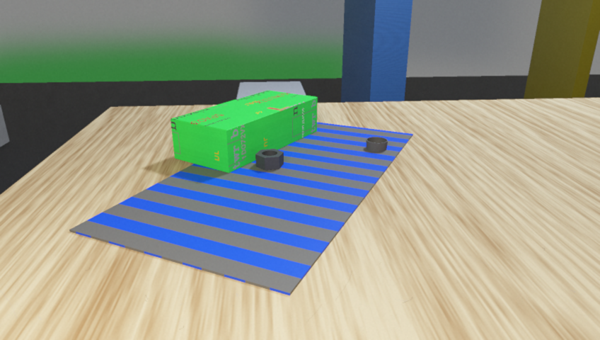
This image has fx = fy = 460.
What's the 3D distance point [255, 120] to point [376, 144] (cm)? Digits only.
17.3
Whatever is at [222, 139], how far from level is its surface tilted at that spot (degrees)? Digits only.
90
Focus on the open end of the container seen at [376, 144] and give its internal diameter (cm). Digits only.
2.8
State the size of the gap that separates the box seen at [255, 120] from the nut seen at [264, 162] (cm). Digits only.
0.8
